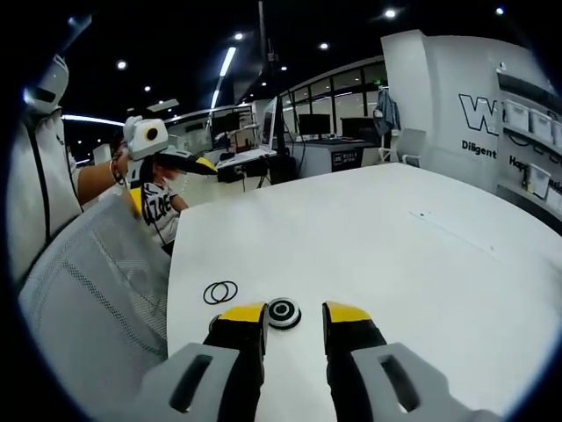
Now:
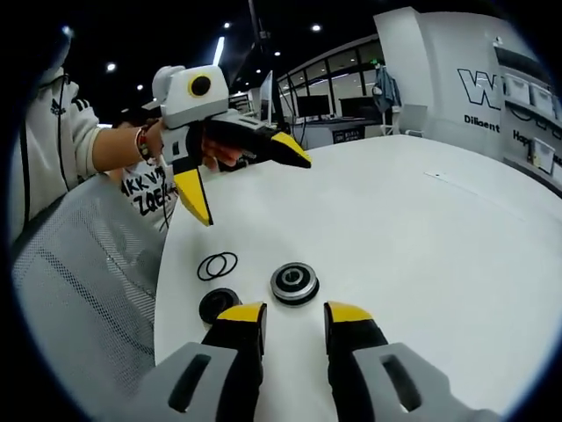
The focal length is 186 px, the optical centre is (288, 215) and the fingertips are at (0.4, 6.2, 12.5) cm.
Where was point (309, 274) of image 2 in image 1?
[294, 308]
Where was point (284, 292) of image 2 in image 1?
[275, 320]
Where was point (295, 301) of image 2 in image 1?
[284, 327]
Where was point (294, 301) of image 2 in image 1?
[283, 327]
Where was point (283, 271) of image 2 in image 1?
[274, 304]
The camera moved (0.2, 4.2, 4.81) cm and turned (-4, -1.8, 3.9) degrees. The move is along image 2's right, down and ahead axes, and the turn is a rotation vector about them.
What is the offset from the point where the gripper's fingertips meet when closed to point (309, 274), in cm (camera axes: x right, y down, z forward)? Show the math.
Same point in image 1: (294, 308)
Lens distortion: too large to triangulate
Depth by eye ~ 15.8 cm
Right of the camera ~ 1.8 cm
Down from the camera ~ 5.2 cm
From the fingertips = (right, down, depth) - fingertips = (1.8, 5.2, 15.8) - (0.4, 6.2, 12.5) = (1.4, -1.0, 3.3) cm
Would the fingertips close on that exact spot? no
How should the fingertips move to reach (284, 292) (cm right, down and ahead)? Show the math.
Same point in image 1: (275, 320)
Lens distortion: too large to triangulate
Depth by eye ~ 14.8 cm
Right of the camera ~ -0.4 cm
Down from the camera ~ 6.4 cm
From the fingertips = (right, down, depth) - fingertips = (-0.4, 6.4, 14.8) - (0.4, 6.2, 12.5) = (-0.8, 0.2, 2.3) cm
Would the fingertips close on that exact spot? no
